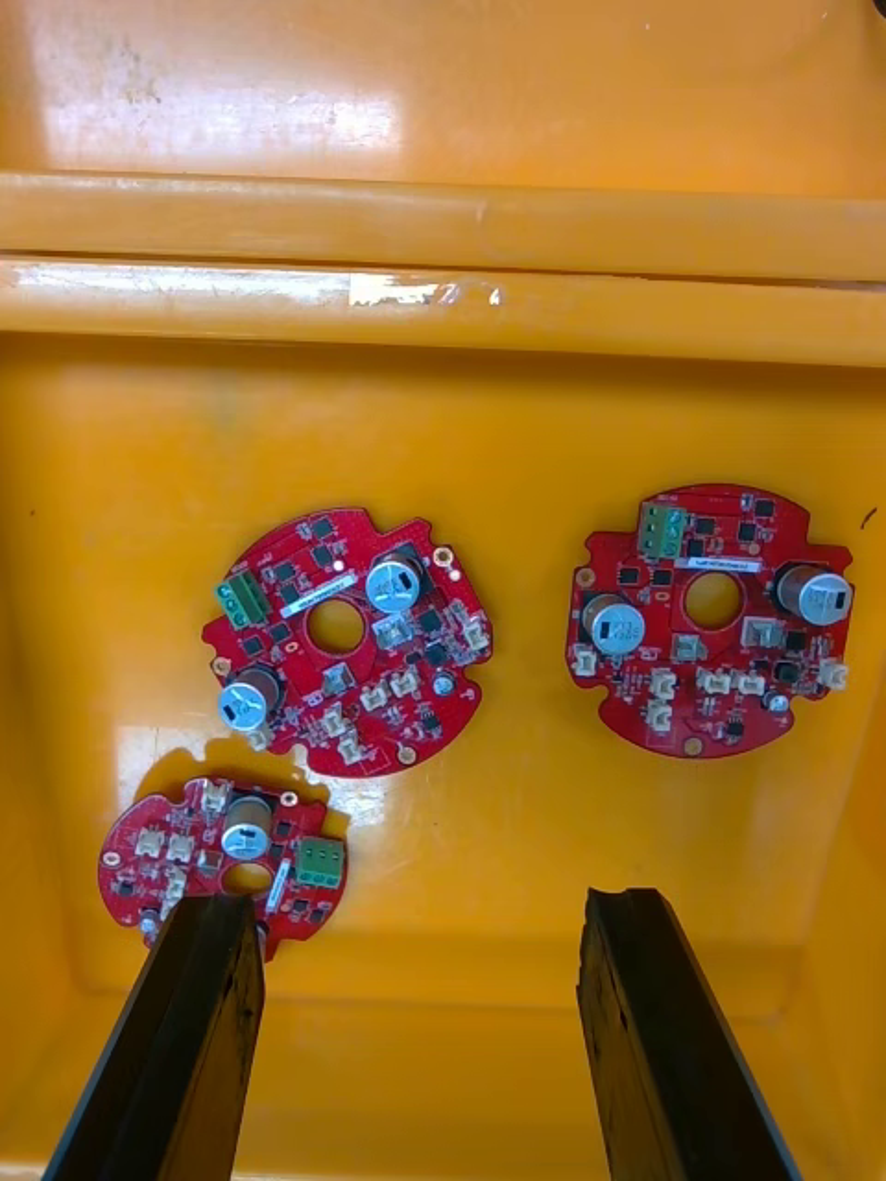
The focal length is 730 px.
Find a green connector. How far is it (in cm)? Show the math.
Location: (323, 862)
Endpoints: (319, 838), (319, 884)
Size in pixels = 884 - 838 = 46 px
Actual size ≈ 1.7 cm
Distance from the camera = focal length × actual size / size in pixels = 730 × 1.7 / 46 = 27.0 cm
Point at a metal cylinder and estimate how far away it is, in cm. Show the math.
Location: (816, 596)
Endpoints: (803, 617), (826, 571)
Size in pixels = √((826 - 803)² + (617 - 571)²) = 51 px
Actual size ≈ 1.5 cm
Distance from the camera = focal length × actual size / size in pixels = 730 × 1.5 / 51 = 21.5 cm
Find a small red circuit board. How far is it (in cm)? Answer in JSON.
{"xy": [152, 855], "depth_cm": 26.1}
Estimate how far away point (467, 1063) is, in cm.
28.8
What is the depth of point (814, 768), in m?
0.260
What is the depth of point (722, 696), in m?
0.235
